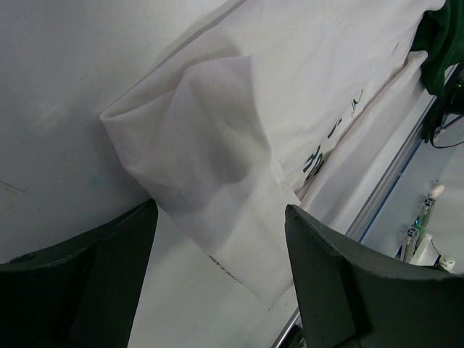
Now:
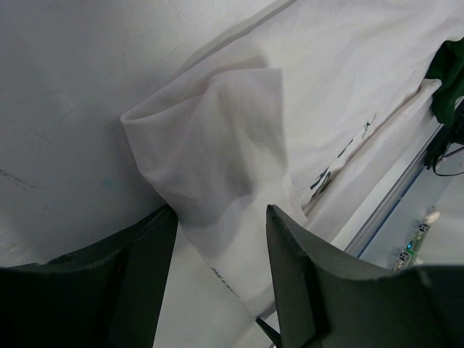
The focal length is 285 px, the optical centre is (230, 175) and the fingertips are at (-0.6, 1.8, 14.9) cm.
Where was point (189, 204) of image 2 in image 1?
[174, 194]
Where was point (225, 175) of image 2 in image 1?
[208, 164]
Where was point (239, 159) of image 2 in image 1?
[221, 147]
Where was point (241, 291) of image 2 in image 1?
[244, 277]
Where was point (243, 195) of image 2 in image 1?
[231, 182]
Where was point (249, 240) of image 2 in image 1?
[242, 225]
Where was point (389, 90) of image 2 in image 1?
[373, 67]
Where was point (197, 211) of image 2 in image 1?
[183, 200]
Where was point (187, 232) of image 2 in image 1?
[177, 221]
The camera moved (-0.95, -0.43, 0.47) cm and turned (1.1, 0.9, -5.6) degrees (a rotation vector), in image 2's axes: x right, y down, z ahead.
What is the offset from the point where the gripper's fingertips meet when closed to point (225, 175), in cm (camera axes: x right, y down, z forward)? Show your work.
Match in image 1: (208, 164)
Lens distortion: small
Corrected for the turn = (208, 164) rotated by (-1.1, -0.9, 5.6) degrees = (204, 167)
Shift in x = 204 - 225 = -21 px
Pixels from centre = 204 - 230 = -26 px
Depth = (focal length · move right - pixels from centre · move ahead) / shift = (285 · (-0.95) - (-26) · 0.47) / (-21) = (-270.75 - (-12.22)) / (-21) = -258.53 / (-21) = 12.3 cm
Right of the camera = (x - centre x) · depth / focal length = (225 - 230) · 12.3 / 285 = -0.2 cm
Down from the camera = (y - centre y) · depth / focal length = (175 - 175) · 12.3 / 285 = 0.0 cm
Offset = (right, down, depth) - fingertips = (-0.2, 0.0, 12.3) - (-0.6, 1.8, 14.9) = (0.4, -1.8, -2.6) cm
Between the fingers? no
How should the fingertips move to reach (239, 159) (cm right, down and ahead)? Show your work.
Match in image 1: (221, 147)
Lens distortion: small
Corrected for the turn = (221, 147) rotated by (-1.1, -0.9, 5.6) degrees = (219, 152)
Shift in x = 219 - 239 = -20 px
Pixels from centre = 219 - 230 = -11 px
Depth = (focal length · move right - pixels from centre · move ahead) / shift = (285 · (-0.95) - (-11) · 0.47) / (-20) = (-270.75 - (-5.17)) / (-20) = -265.58 / (-20) = 13.3 cm
Right of the camera = (x - centre x) · depth / focal length = (239 - 230) · 13.3 / 285 = 0.4 cm
Down from the camera = (y - centre y) · depth / focal length = (159 - 175) · 13.3 / 285 = -0.7 cm
Offset = (right, down, depth) - fingertips = (0.4, -0.7, 13.3) - (-0.6, 1.8, 14.9) = (1.0, -2.5, -1.6) cm
Between the fingers? no
